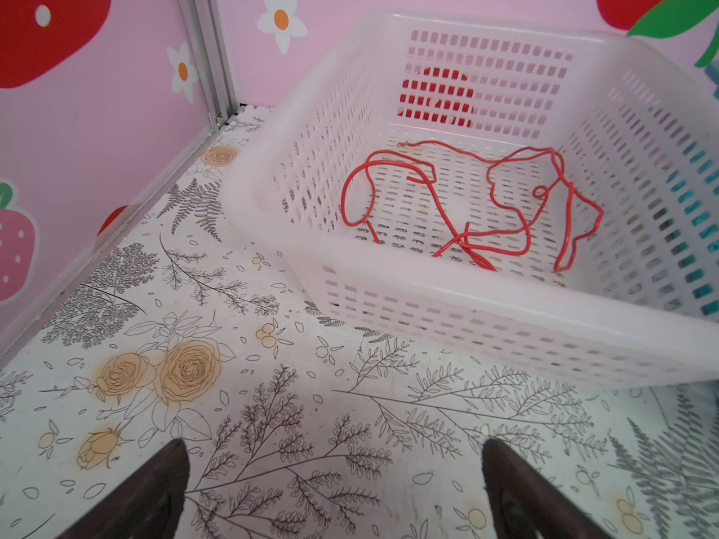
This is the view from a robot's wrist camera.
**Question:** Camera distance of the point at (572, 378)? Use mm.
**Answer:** 181

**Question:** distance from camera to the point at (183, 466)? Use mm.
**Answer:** 83

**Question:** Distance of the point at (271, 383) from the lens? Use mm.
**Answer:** 182

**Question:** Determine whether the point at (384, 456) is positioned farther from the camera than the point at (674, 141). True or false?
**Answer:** false

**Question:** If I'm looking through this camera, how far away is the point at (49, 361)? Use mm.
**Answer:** 177

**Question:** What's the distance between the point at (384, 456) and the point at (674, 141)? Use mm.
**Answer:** 270

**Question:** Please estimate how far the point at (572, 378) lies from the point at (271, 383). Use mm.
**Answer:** 178

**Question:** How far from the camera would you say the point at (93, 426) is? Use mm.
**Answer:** 157

